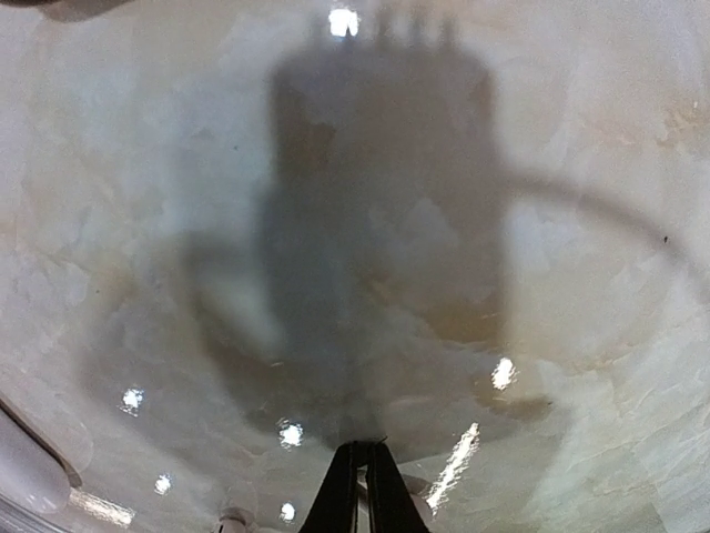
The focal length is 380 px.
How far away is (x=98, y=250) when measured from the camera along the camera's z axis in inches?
2.66

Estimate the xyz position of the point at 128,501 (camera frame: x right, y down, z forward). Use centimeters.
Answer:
(-9.7, 10.0, 11.9)

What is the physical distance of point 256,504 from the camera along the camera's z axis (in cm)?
10.8

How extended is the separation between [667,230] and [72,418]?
0.576ft

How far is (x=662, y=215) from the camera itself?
0.203ft

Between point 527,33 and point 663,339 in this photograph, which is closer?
point 527,33

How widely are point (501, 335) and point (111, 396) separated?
0.103m

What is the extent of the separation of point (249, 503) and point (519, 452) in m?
0.089

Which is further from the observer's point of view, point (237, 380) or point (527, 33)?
point (237, 380)

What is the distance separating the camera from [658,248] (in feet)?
0.213

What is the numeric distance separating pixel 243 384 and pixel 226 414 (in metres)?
0.013

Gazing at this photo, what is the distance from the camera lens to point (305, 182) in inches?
2.42

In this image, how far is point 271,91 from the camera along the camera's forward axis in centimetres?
5.5

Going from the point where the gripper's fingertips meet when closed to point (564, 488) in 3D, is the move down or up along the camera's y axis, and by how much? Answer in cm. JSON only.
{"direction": "down", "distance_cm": 2.7}

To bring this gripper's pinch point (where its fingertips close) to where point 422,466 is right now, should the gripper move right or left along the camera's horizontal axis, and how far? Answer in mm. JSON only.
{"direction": "right", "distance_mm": 17}

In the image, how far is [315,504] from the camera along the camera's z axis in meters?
0.066

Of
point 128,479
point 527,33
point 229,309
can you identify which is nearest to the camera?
point 527,33

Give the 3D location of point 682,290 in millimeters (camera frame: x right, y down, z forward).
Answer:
(81, 6, 70)

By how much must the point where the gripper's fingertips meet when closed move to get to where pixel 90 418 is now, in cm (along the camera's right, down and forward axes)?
(-8.6, -0.4, 0.0)

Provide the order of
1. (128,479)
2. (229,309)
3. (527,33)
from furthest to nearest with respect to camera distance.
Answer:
(128,479)
(229,309)
(527,33)

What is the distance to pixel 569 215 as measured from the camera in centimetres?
6.3

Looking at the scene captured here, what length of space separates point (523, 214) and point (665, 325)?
56 millimetres

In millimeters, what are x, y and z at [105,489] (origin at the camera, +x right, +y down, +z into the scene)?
(-106, 95, 116)

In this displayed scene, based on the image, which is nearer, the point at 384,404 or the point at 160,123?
the point at 160,123

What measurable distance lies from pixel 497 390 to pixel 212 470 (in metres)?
0.087

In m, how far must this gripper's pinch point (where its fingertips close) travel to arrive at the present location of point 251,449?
0.030

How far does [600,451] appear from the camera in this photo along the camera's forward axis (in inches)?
3.78
